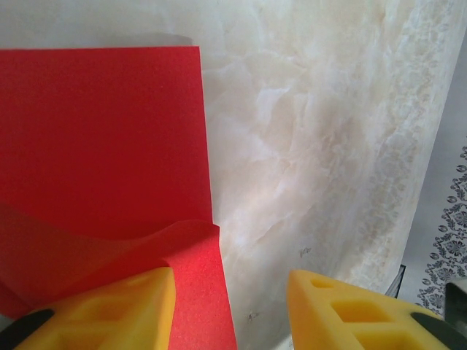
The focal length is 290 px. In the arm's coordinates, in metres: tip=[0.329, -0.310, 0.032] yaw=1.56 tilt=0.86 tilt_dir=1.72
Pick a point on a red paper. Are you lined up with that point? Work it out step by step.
Red paper: pixel (104, 149)
Spot straight below the gripper: (203, 265)
Offset right in the image ≈ -0.029 m
Offset up in the image ≈ 0.047 m
Image right, in the arm's axes = (cos(yaw), sin(yaw)) = (cos(1.56), sin(1.56)) = (0.011, 1.000)
Image up, in the arm's axes = (-sin(yaw), cos(yaw)) = (-1.000, 0.011)
Move = offset right × image right + offset up × image up = -0.029 × (0.011, 1.000) + 0.047 × (-1.000, 0.011) = (-0.047, -0.028) m
New position = tip + move = (0.329, -0.310) + (-0.047, -0.028) = (0.282, -0.338) m
Length of the move = √((-0.047)² + (-0.028)²) = 0.055 m
Lined up (within 0.02 m)? 0.055 ≥ 0.02, so no
